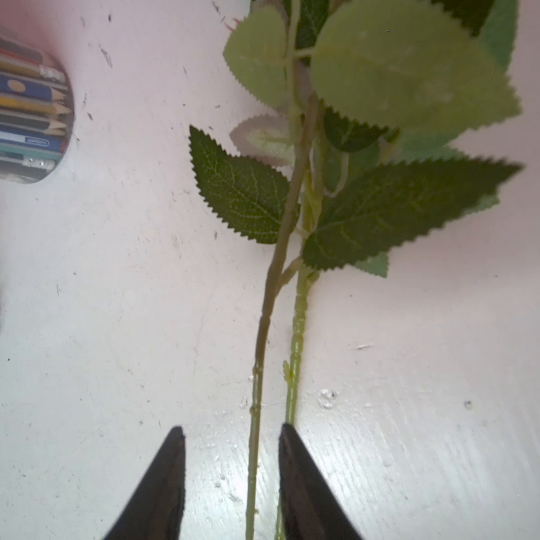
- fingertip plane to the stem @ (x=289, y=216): 2.1 inches
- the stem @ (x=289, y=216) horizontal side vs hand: Right
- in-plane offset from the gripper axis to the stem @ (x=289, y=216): 0.8 inches right / 2.1 inches up
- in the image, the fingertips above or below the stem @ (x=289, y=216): Below
